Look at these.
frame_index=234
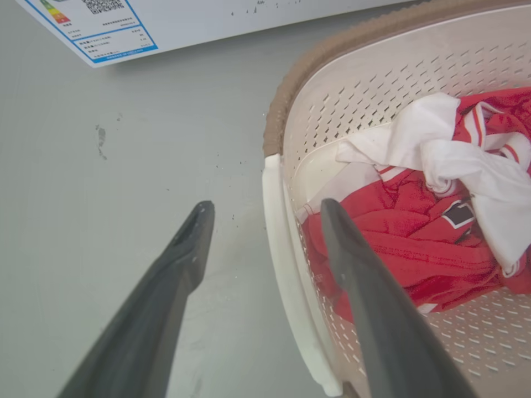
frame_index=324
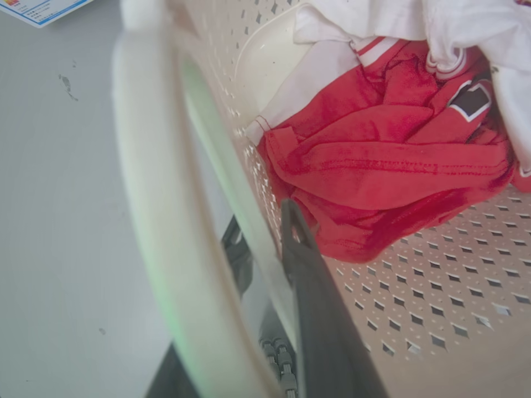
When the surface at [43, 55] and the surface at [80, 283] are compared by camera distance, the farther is the surface at [80, 283].
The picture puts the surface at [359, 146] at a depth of 19 cm.
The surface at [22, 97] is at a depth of 39 cm.
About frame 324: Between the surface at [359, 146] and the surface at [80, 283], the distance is 49 cm.
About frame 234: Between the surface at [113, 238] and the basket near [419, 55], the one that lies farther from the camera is the surface at [113, 238].
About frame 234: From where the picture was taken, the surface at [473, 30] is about 19 cm away.
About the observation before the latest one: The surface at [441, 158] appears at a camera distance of 24 cm.
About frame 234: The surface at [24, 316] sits 34 cm from the camera.
